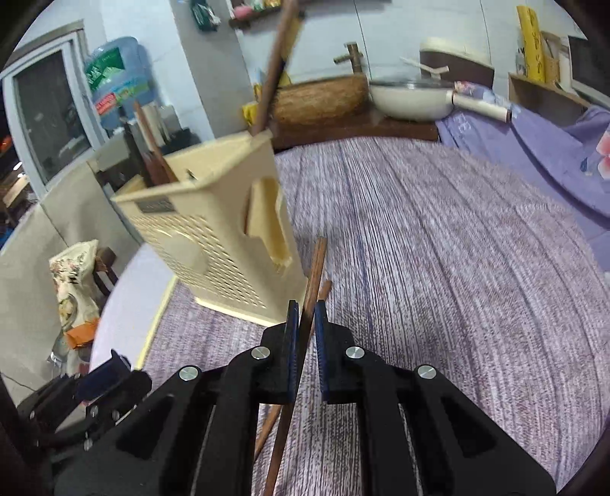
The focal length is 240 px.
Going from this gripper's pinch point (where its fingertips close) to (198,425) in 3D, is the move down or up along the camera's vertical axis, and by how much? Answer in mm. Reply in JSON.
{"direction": "down", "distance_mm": 20}

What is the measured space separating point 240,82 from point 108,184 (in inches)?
31.08

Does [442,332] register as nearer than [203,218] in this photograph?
No

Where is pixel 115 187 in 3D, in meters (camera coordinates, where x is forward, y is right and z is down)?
(0.777, -0.852, -0.263)

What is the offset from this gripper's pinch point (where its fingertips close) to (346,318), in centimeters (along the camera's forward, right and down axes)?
(7.3, 3.7, 2.9)

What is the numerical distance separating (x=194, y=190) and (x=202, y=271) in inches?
3.67

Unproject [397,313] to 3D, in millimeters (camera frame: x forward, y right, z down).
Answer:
(191, 83, 59)

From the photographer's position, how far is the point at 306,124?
0.701m

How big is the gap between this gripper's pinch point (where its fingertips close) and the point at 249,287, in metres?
0.059

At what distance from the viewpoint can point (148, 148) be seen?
673mm

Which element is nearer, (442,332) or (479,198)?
(442,332)

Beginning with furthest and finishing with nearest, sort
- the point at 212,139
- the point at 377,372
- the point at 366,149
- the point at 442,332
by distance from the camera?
the point at 212,139 > the point at 366,149 > the point at 442,332 > the point at 377,372

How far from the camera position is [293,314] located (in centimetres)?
10.9

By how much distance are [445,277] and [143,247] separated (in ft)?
1.641

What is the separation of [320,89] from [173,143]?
54.6 cm

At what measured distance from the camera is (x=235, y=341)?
20.8 cm

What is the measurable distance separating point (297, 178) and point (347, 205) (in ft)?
0.449

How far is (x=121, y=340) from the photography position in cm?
23.0

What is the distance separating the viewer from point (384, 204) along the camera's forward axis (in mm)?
310

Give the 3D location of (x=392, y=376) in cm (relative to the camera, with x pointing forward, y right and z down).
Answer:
(6.5, 2.9, 4.3)

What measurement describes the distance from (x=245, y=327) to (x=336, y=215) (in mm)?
187

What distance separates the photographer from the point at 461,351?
0.146 metres

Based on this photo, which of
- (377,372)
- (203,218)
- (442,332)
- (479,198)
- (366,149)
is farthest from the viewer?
(366,149)

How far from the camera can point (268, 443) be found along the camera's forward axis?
131 millimetres

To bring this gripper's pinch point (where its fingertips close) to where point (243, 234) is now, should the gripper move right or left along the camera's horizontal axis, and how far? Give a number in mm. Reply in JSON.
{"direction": "left", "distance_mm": 37}

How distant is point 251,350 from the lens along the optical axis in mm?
82
